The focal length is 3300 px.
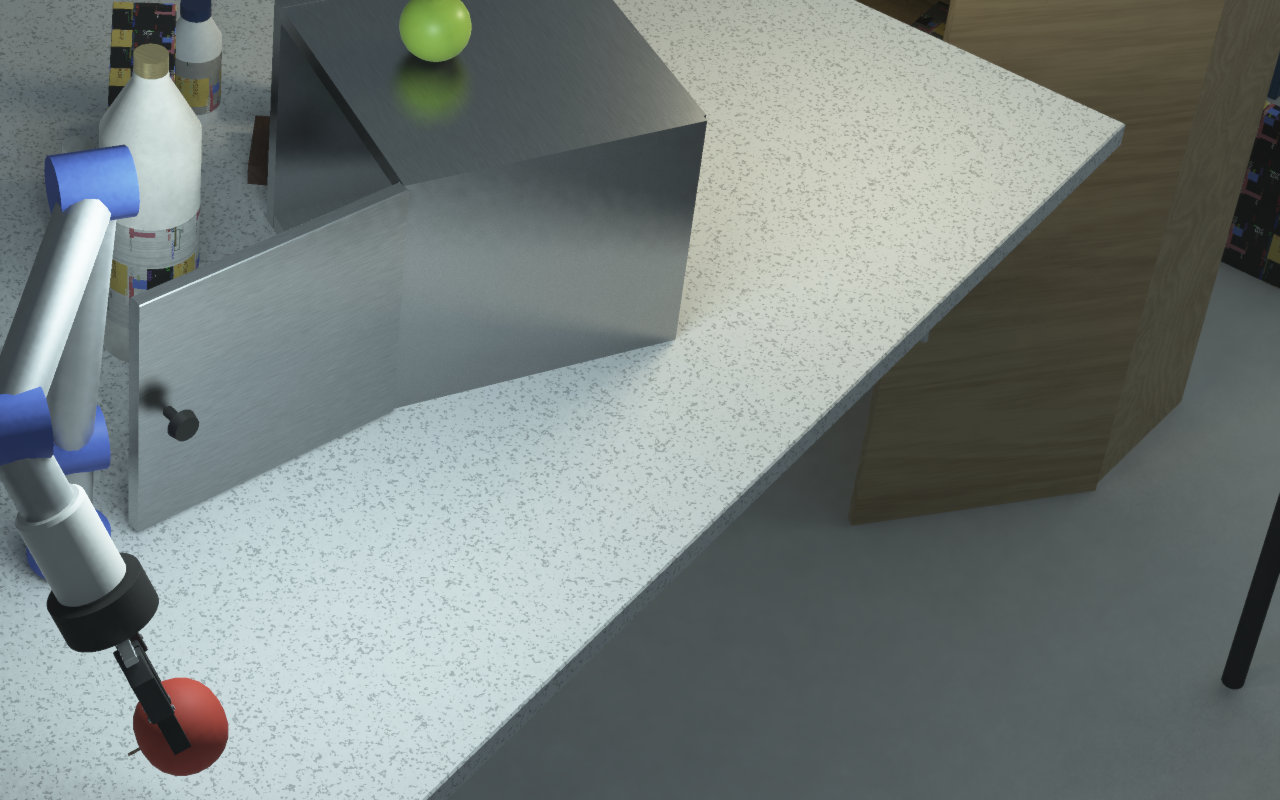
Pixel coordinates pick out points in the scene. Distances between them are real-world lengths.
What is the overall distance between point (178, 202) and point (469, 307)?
27.1 centimetres

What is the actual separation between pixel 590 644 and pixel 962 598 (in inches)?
52.94

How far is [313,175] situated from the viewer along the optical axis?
311.2 cm

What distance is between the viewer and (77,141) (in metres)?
3.001

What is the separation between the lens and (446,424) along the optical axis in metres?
2.947

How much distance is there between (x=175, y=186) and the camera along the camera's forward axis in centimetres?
284.2

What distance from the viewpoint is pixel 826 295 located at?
314.2 centimetres

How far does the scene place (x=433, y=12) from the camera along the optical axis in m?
2.890

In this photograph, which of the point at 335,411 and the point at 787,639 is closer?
the point at 335,411

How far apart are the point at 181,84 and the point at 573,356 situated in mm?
504

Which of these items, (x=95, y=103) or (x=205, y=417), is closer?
(x=205, y=417)

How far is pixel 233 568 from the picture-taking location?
2.781m

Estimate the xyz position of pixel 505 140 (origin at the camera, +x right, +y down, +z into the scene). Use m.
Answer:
(-0.116, -0.224, 2.852)

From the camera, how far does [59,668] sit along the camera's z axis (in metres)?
2.674

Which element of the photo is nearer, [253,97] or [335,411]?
[335,411]

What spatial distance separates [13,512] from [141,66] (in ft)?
1.293

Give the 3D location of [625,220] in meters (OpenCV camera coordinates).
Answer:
(-0.013, -0.160, 2.937)

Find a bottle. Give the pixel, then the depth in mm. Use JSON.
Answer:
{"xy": [199, 59], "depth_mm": 3186}
